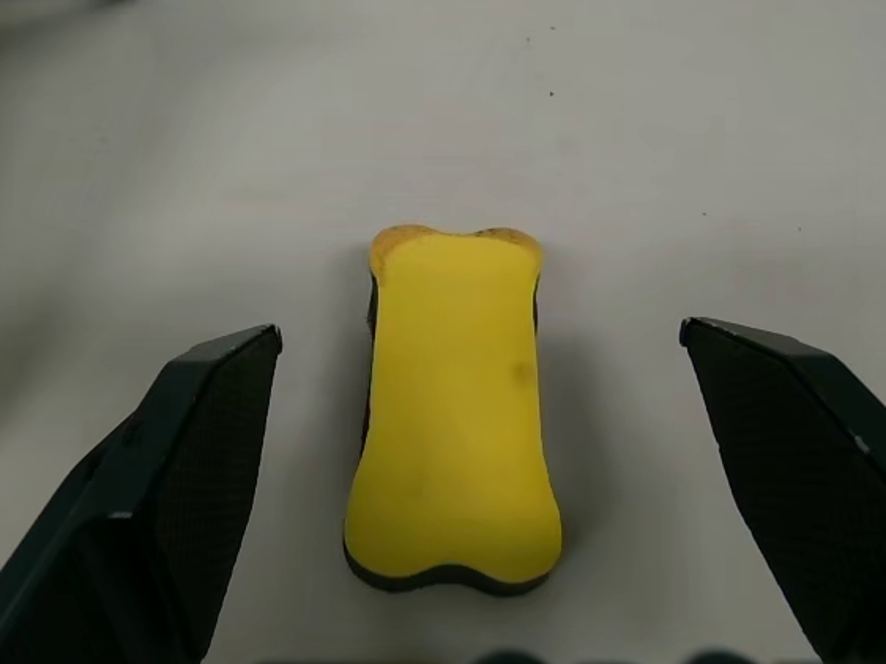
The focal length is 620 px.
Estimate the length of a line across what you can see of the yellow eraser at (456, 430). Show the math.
Actual span: about 6.5 cm
Endpoints: (451, 580), (463, 235)
Span in the image = sqrt((463 - 451)^2 + (580 - 235)^2) = 345 px
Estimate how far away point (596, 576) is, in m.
0.109
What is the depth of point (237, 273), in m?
0.144
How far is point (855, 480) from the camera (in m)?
0.064
